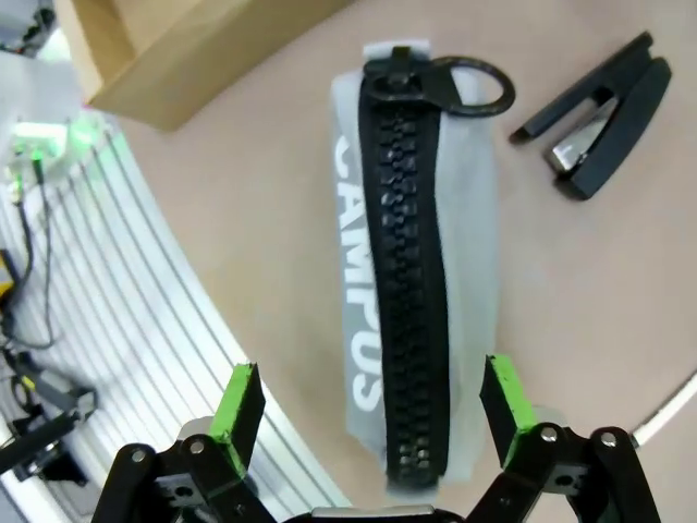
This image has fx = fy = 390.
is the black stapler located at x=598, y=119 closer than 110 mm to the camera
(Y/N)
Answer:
N.
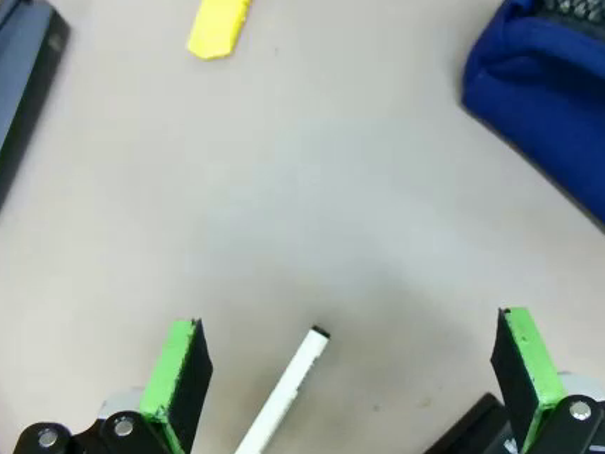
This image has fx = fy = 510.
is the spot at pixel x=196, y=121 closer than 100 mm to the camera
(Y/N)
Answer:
N.
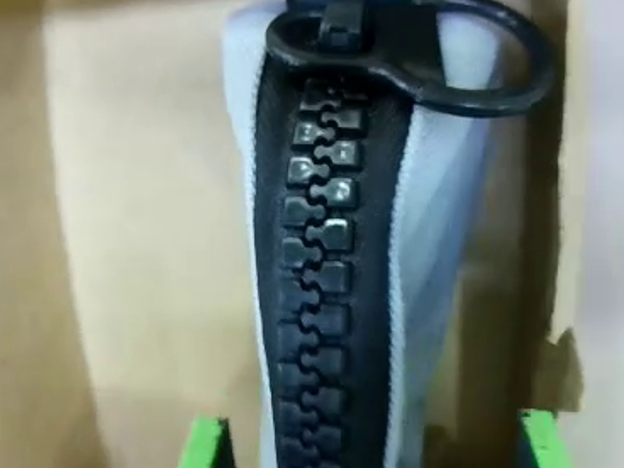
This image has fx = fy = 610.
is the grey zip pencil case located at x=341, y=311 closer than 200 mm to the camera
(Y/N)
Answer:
Y.
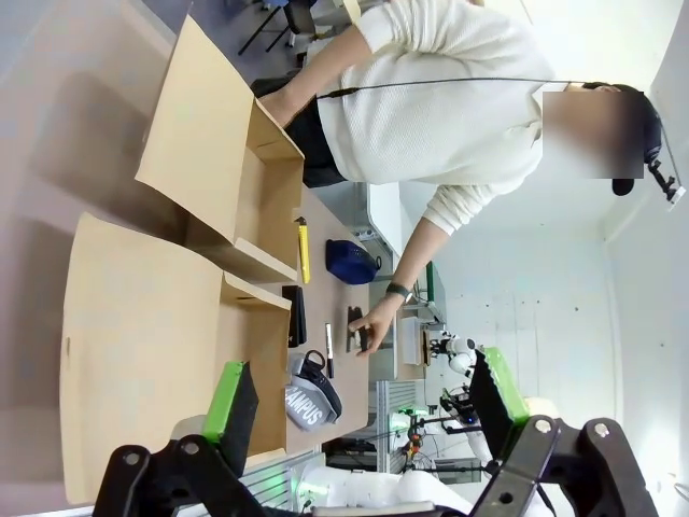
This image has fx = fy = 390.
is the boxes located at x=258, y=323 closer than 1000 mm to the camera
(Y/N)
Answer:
Y.
